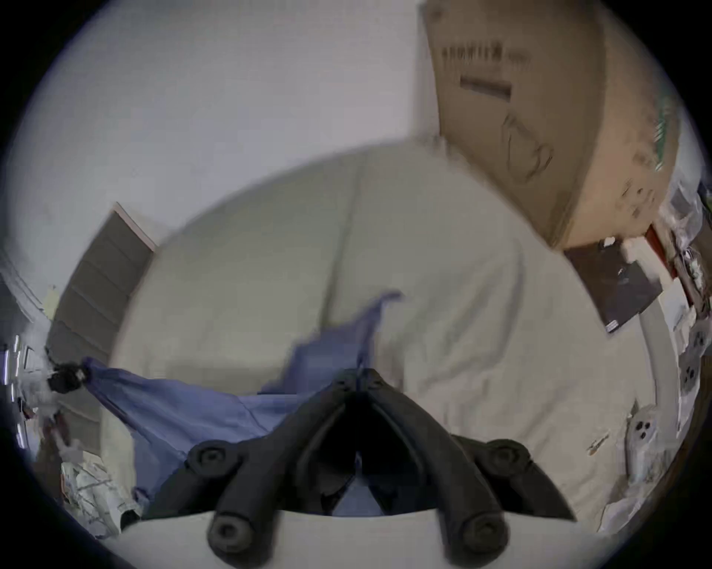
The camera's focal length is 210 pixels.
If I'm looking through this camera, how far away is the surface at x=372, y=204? 39.7 centimetres.
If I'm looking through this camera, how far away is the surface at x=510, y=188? 31.5 centimetres.
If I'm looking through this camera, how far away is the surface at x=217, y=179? 65.8 centimetres.
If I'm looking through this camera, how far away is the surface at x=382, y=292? 28.4 centimetres.
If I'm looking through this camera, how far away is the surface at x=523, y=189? 27.7 centimetres.
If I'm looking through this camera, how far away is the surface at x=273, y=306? 32.0 centimetres.
